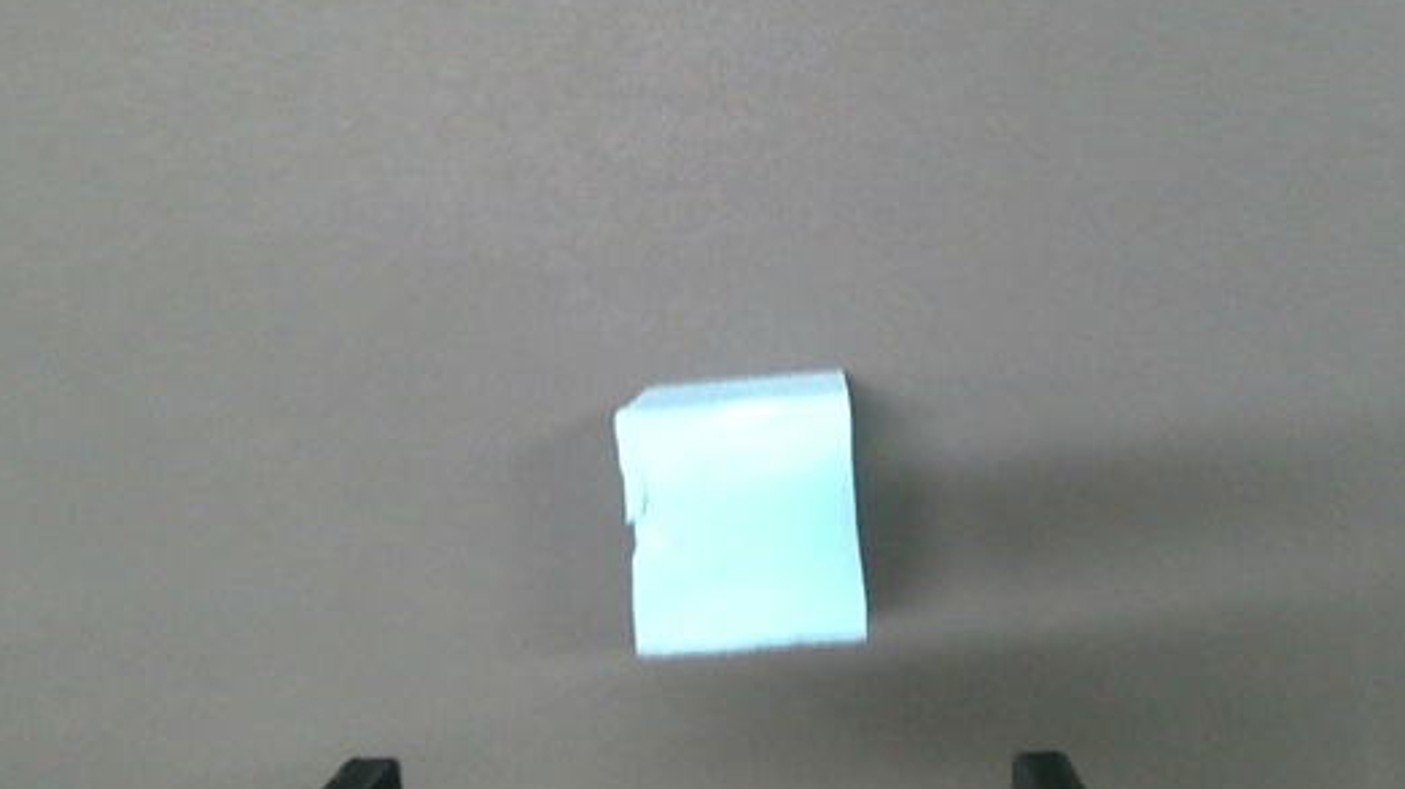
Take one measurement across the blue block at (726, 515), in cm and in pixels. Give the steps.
Real span ~ 5.3 cm
Edge pixels: (631, 524), (853, 505)
Apparent span = sqrt((853 - 631)**2 + (524 - 505)**2) = 223 px
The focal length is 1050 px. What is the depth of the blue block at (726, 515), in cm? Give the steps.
Depth = focal length * real span / apparent span = 1050 * 5.3 / 223 = 25.0 cm
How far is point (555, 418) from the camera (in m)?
0.314
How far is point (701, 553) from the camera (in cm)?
25.0
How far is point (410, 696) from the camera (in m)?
0.328
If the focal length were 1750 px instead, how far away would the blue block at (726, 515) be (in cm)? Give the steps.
Depth = focal length * real span / apparent span = 1750 * 5.3 / 223 = 41.6 cm
